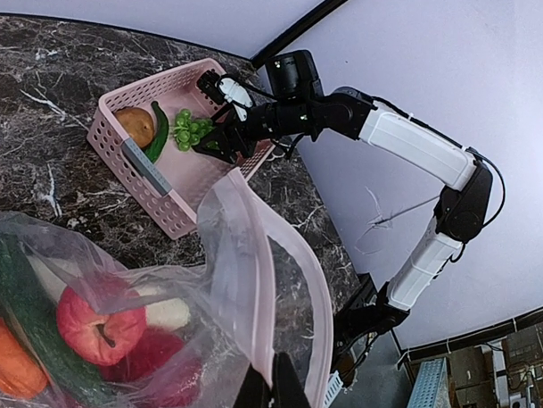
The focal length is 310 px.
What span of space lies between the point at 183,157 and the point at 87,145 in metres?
0.164

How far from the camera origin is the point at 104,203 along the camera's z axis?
13.81 inches

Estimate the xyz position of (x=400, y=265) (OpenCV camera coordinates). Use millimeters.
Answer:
(355, 168, 779)

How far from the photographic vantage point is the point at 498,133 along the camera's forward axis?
1.910ft

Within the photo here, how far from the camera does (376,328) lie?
0.565m

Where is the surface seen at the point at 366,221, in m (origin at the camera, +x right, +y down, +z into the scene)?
(0.263, 0.049, 0.816)

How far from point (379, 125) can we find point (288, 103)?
136 mm

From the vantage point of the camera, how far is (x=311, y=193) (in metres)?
0.769

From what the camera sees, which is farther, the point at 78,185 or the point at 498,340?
the point at 498,340

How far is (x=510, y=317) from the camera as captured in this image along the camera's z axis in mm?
609

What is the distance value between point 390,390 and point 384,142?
66.7 centimetres

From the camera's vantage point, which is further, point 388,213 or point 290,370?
point 388,213

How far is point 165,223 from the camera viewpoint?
1.270 feet

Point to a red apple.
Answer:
(98, 323)

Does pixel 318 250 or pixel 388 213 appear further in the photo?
pixel 388 213

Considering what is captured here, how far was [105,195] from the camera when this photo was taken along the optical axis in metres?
0.355

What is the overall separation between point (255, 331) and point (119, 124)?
31.2cm

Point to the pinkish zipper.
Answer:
(294,255)

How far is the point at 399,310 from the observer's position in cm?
53.1
